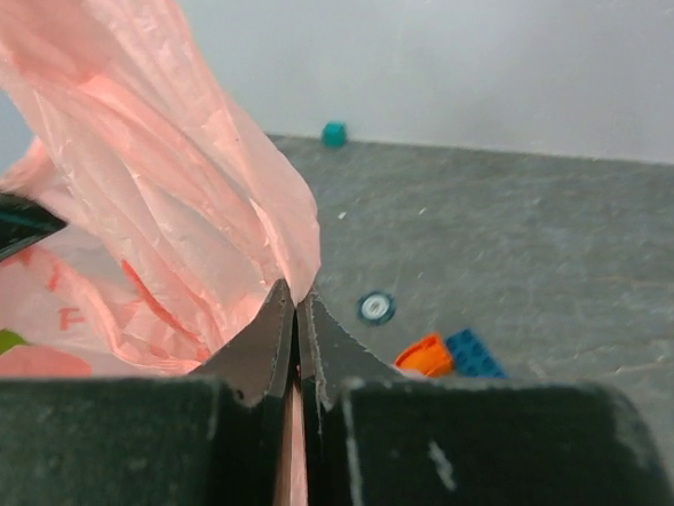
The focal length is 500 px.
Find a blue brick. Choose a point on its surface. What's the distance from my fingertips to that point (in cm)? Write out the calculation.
Where the fingertips would meet: at (298, 290), depth ≈ 14.9 cm
Blue brick: at (477, 365), depth ≈ 43.5 cm
Forward = object depth - fingertip depth = 43.5 - 14.9 = 28.6 cm
Right of the fingertips ≈ 15.6 cm
Down from the fingertips ≈ 10.0 cm
Total distance = √(forward² + right² + down²) = √(28.6² + 15.6² + 10.0²) = 34.1 cm
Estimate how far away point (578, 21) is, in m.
0.492
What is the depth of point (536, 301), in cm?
47.4
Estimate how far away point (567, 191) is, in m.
0.558
